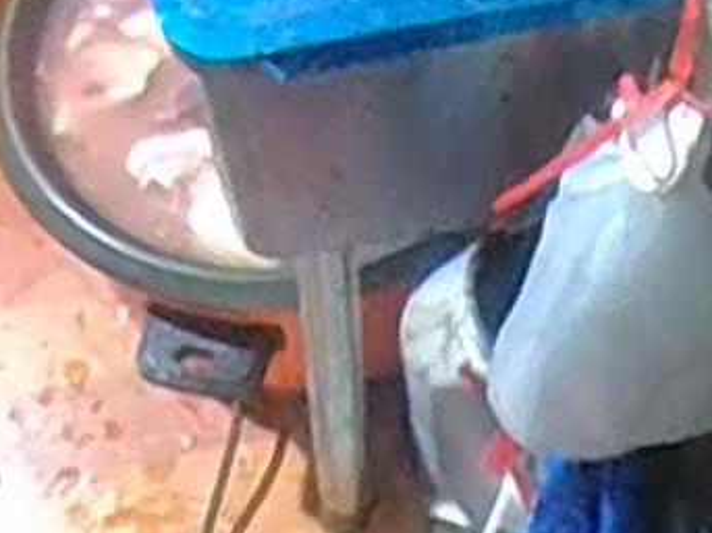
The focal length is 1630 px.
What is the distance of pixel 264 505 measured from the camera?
114.1cm

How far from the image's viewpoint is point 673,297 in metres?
0.600

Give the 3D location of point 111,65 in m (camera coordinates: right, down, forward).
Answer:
(-0.154, -0.127, 1.046)

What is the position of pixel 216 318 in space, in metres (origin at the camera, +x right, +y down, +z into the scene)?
(-0.086, 0.032, 1.028)

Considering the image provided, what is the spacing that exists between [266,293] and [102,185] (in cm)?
12.0

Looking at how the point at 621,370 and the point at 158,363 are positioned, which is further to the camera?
the point at 158,363

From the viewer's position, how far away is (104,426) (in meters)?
1.167

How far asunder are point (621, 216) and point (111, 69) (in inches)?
21.31

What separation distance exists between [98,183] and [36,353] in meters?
0.204

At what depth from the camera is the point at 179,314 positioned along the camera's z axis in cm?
102.4

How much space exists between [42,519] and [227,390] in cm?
19.1

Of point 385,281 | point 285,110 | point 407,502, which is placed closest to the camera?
point 285,110

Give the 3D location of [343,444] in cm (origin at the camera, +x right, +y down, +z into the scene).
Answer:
(-0.7, 11.1, 102.6)

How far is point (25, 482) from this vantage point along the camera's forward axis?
1161 millimetres

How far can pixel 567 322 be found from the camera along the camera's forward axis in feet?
2.035

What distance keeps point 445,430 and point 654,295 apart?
0.418 m

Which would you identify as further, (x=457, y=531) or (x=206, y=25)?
(x=457, y=531)

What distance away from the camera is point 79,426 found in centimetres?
116.6

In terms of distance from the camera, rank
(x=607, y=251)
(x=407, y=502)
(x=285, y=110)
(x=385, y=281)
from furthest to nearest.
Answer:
(x=407, y=502), (x=385, y=281), (x=285, y=110), (x=607, y=251)

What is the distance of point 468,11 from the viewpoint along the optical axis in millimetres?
624

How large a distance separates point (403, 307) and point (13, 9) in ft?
1.032

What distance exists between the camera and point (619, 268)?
1.919ft

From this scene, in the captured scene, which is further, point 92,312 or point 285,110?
point 92,312
